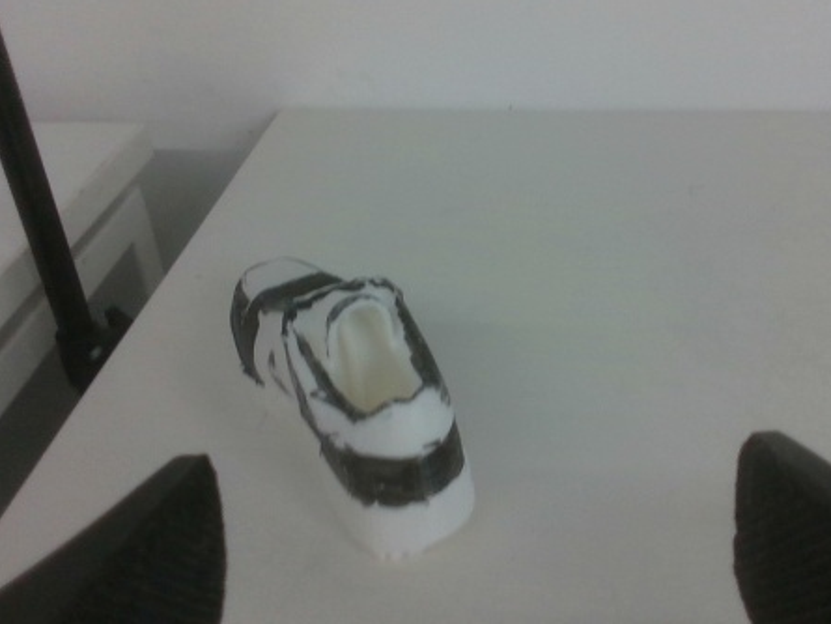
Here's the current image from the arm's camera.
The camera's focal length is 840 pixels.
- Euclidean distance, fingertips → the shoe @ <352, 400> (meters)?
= 0.173
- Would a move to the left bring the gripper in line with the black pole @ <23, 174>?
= yes
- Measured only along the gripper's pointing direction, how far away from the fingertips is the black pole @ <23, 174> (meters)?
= 0.321
